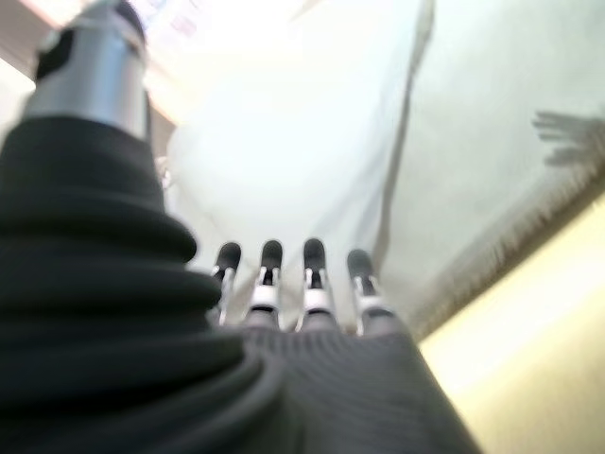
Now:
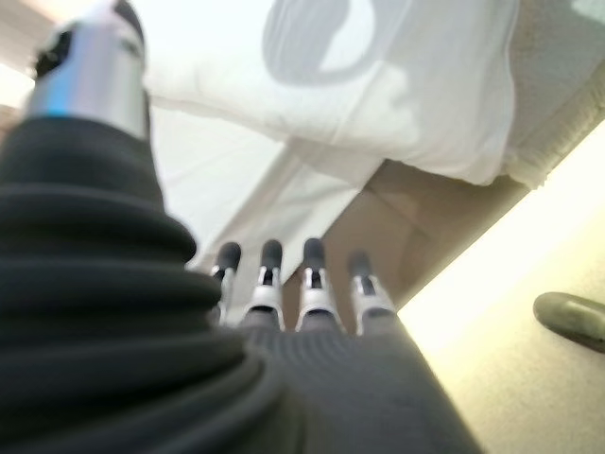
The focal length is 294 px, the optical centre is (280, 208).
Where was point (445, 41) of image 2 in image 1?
[355, 239]
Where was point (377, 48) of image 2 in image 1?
[316, 233]
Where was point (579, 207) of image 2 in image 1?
[497, 368]
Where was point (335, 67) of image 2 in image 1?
[291, 236]
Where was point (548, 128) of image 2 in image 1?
[442, 302]
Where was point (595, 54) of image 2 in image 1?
[472, 259]
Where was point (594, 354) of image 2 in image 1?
out of view
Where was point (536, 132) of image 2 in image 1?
[432, 304]
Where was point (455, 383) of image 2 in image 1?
out of view
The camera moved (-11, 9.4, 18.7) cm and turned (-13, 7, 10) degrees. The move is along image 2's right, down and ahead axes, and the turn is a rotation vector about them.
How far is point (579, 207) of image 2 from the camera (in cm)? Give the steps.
Same point in image 1: (497, 368)
Lens distortion: too large to triangulate
Depth ≈ 49.3 cm
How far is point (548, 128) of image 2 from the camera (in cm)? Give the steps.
Same point in image 1: (442, 302)
Lens distortion: too large to triangulate
Depth ≈ 38.1 cm
